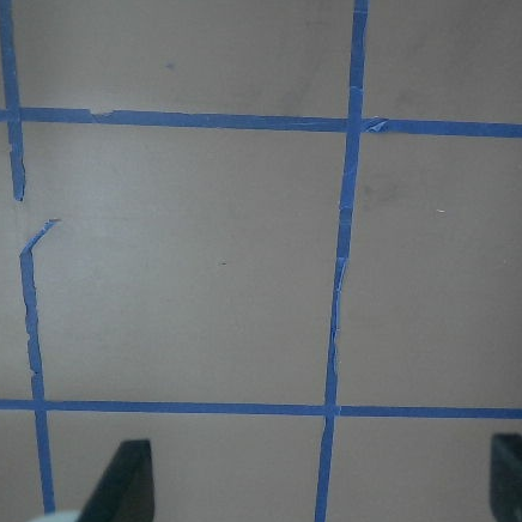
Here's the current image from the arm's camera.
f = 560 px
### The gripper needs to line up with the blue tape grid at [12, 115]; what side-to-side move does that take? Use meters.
Left 0.202 meters

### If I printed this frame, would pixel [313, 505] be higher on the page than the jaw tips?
No

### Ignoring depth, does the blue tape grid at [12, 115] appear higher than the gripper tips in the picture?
Yes

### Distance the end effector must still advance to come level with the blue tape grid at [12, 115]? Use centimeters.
24.6 centimeters

